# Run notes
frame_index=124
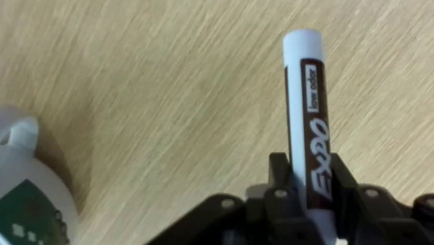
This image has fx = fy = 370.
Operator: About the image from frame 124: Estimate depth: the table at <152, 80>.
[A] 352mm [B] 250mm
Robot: B
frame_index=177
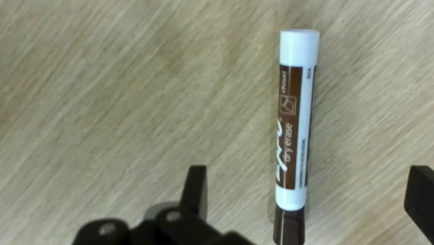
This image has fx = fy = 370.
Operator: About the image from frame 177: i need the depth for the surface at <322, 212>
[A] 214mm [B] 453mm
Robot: A
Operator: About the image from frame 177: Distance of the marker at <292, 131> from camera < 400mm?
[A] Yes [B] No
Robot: A
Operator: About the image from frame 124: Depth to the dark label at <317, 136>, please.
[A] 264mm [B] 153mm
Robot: B
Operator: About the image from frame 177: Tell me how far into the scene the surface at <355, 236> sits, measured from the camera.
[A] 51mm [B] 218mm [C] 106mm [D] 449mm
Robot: B
